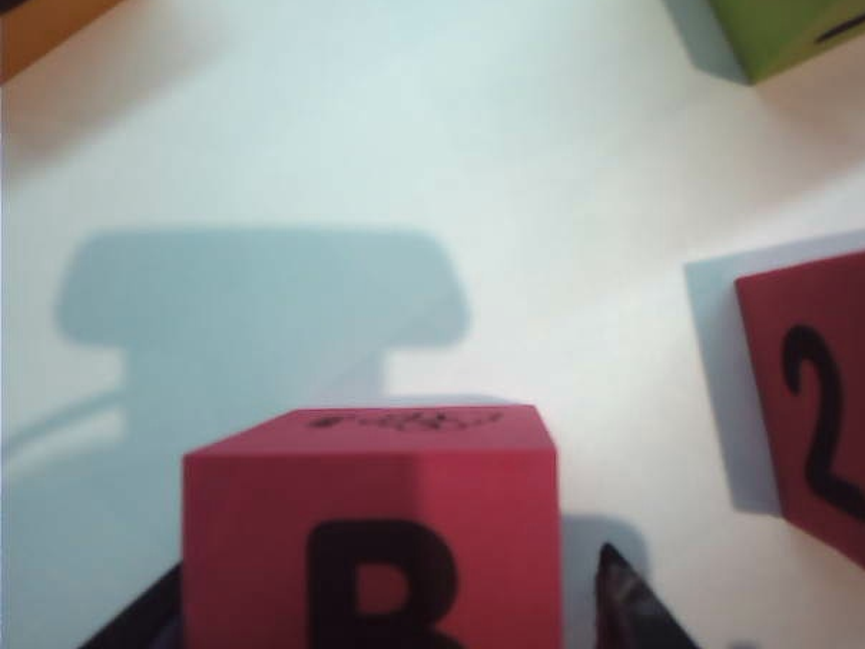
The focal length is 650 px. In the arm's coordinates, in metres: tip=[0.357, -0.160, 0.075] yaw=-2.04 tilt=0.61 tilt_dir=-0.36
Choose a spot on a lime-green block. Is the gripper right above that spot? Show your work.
Lime-green block: at (784, 12)
Going straight down, the gripper lands at: (407, 567)
Error right in the image ≈ 0.061 m
Error up in the image ≈ 0.092 m
Image right, in the arm's axes = (cos(yaw), sin(yaw)) = (cos(-2.04), sin(-2.04)) = (-0.452, -0.892)
Image up, in the arm's axes = (-sin(yaw), cos(yaw)) = (0.892, -0.452)
Move = error right · image right + error up · image up = 0.061 · (-0.452, -0.892) + 0.092 · (0.892, -0.452) = (0.054, -0.096) m
New position = tip + move = (0.357, -0.160) + (0.054, -0.096) = (0.411, -0.256) m
Distance to move = √(0.054² + (-0.096)²) = 0.110 m
Lined up (within 0.02 m)? 0.110 ≥ 0.02, so no
